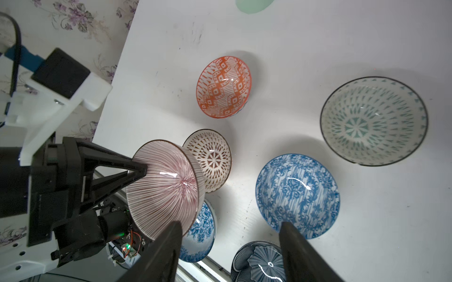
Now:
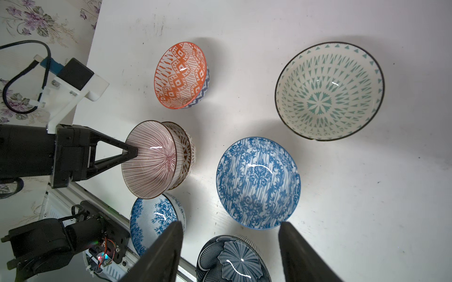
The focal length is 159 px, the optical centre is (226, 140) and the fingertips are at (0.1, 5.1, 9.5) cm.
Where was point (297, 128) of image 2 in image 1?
[338, 150]
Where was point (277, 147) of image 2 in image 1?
[318, 166]
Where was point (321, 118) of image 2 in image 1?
[358, 142]
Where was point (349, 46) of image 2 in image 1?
[396, 83]
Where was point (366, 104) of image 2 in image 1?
[407, 136]
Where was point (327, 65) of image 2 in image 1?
[369, 95]
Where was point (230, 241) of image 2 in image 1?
[261, 246]
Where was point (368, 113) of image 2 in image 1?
[410, 145]
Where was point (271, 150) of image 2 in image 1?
[309, 167]
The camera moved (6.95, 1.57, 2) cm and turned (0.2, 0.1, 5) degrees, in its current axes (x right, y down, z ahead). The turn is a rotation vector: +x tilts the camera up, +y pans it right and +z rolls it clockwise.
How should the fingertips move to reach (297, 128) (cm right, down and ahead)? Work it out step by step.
Match in image 1: (338, 150)
Lens distortion: small
Corrected for the turn = (338, 150) rotated by (-0.2, -0.1, -5) degrees = (338, 141)
Shift in x = 338 - 297 = 41 px
Pixels from centre = 338 - 226 = 112 px
Depth = (focal length * move right - pixels from centre * move ahead) / shift = (159 * 6.95 - 112 * 2) / 41 = (1105.05 - 224) / 41 = 881.05 / 41 = 21.5 cm
Right of the camera = (x - centre x) * depth / focal length = (297 - 226) * 21.5 / 159 = 9.6 cm
Down from the camera = (y - centre y) * depth / focal length = (128 - 140) * 21.5 / 159 = -1.6 cm
From the fingertips = (right, down, depth) - fingertips = (9.6, -1.6, 21.5) - (0.1, 5.1, 9.5) = (9.5, -6.7, 12.0) cm
Is that point where the fingertips would close? no
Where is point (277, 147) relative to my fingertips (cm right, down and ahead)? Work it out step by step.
Match in image 1: (318, 166)
Lens distortion: small
Corrected for the turn = (318, 166) rotated by (-0.2, -0.1, -5) degrees = (320, 158)
Shift in x = 320 - 277 = 43 px
Pixels from centre = 320 - 226 = 94 px
Depth = (focal length * move right - pixels from centre * move ahead) / shift = (159 * 6.95 - 94 * 2) / 43 = (1105.05 - 188) / 43 = 917.05 / 43 = 21.3 cm
Right of the camera = (x - centre x) * depth / focal length = (277 - 226) * 21.3 / 159 = 6.8 cm
Down from the camera = (y - centre y) * depth / focal length = (147 - 140) * 21.3 / 159 = 0.9 cm
From the fingertips = (right, down, depth) - fingertips = (6.8, 0.9, 21.3) - (0.1, 5.1, 9.5) = (6.7, -4.2, 11.8) cm
Is that point where the fingertips would close? no
